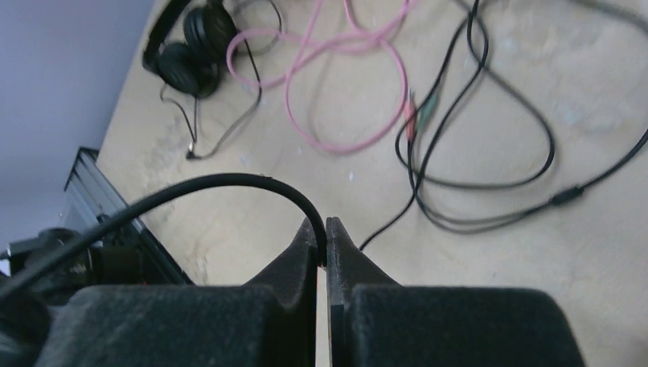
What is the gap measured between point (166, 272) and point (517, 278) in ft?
1.419

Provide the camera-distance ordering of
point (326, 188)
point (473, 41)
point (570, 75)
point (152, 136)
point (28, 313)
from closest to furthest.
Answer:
1. point (28, 313)
2. point (570, 75)
3. point (473, 41)
4. point (326, 188)
5. point (152, 136)

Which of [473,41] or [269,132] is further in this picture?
[269,132]

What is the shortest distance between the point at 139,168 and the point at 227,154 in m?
0.203

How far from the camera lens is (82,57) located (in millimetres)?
586

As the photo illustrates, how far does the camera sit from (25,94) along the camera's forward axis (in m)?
0.557

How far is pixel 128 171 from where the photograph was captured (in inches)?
22.62

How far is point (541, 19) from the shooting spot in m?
0.269

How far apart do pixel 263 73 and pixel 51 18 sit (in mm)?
379

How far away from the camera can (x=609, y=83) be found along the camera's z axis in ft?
0.794

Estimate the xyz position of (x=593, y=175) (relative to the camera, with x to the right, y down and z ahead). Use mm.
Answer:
(190, -6, 242)

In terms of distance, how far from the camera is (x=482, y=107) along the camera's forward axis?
0.286 m

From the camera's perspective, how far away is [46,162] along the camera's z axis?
2.066 feet

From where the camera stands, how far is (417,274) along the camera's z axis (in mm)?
302

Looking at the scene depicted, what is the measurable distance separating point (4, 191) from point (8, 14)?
0.296 m

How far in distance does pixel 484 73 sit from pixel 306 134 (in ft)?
0.598

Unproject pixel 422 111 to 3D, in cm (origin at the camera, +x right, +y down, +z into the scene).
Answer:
(8.8, -6.5, 31.4)

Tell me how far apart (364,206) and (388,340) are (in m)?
0.307

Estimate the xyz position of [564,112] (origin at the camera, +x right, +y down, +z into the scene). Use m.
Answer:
(0.178, -0.053, 0.255)

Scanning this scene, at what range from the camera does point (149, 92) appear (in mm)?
562

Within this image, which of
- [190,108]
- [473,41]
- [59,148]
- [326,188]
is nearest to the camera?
[473,41]

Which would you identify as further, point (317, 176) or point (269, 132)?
point (269, 132)

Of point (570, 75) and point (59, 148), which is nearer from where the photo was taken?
point (570, 75)
